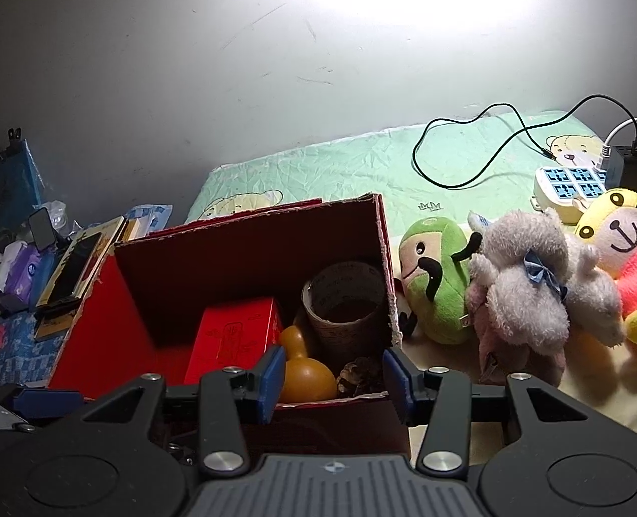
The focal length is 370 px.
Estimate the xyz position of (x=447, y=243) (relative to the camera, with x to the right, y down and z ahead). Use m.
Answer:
(0.126, -0.015, 0.349)

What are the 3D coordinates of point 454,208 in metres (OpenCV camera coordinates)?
(0.189, -0.070, 0.495)

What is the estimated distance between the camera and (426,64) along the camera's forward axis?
1.999 feet

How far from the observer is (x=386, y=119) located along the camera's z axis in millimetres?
690

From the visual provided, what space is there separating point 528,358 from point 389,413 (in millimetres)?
140

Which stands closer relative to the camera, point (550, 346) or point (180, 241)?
point (550, 346)

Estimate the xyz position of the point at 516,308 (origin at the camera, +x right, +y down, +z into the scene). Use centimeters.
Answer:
(13.7, 3.5, 23.1)

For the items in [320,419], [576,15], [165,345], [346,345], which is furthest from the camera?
[576,15]

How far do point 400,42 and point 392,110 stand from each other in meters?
0.140

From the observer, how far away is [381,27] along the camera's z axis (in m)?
0.566

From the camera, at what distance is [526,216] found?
26.4 cm

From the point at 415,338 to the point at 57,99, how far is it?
853 millimetres

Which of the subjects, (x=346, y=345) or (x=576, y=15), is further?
(x=576, y=15)

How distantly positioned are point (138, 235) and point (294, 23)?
0.484 m

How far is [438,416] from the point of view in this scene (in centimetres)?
7.1

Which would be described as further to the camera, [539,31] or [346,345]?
[539,31]

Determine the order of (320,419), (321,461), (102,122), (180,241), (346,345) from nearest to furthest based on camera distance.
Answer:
(321,461)
(320,419)
(346,345)
(180,241)
(102,122)

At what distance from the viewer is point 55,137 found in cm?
68.7

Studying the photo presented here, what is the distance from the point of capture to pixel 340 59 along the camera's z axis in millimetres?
612

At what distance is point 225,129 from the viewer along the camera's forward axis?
0.708 metres

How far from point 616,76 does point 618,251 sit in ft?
1.980

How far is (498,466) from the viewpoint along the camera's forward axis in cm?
5.0

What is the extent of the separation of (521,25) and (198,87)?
640mm
